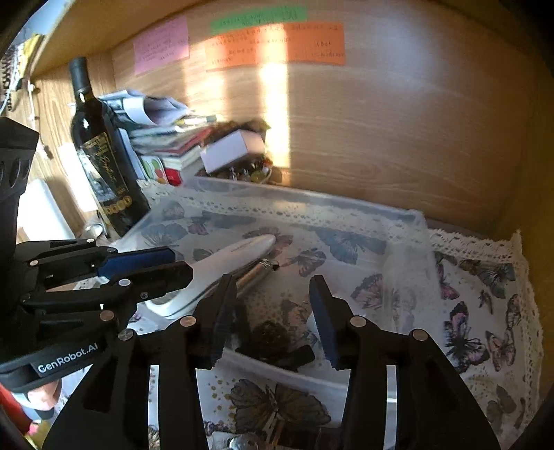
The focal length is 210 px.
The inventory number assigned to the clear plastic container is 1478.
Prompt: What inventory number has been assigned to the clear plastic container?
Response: The inventory number assigned to the clear plastic container is 1478.

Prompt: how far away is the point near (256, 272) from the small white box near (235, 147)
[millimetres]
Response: approx. 158 mm

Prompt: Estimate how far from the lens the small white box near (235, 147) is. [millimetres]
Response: approx. 256 mm

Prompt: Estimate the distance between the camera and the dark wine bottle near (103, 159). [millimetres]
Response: approx. 201 mm

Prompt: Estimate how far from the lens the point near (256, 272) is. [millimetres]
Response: approx. 200 mm

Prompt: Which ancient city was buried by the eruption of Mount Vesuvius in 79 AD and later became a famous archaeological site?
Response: The city of Pompeii was buried by the eruption of Mount Vesuvius in 79 AD.

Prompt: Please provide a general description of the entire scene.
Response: A transparent container with a white elongated object and some dark items inside rests on a cloth with a dark floral pattern. Behind it are a dark bottle, a pile of books and papers, and a wooden panel with coloured paper attached near the top. A black gripper extends into the view from the left and the bottom.

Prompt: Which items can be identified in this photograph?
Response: The photograph shows a clear plastic container holding several objects, a dark bottle, a stack of books and papers, coloured paper notes, a patterned cloth and a black gripper.

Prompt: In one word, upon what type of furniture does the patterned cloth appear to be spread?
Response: Table

